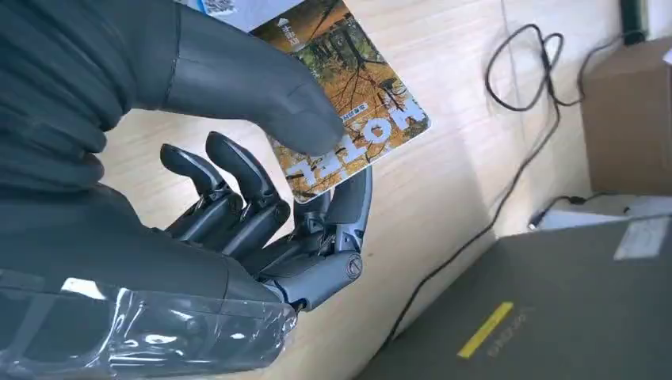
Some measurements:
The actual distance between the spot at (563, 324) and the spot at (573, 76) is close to 496 mm.
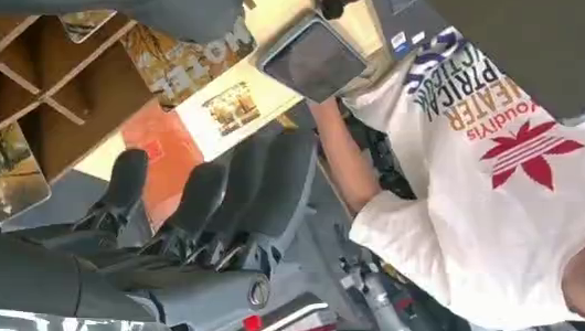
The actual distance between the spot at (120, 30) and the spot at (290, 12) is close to 276 mm.
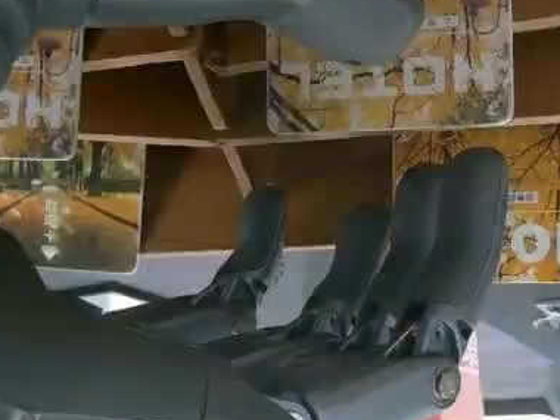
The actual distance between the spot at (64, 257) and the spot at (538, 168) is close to 141 mm.
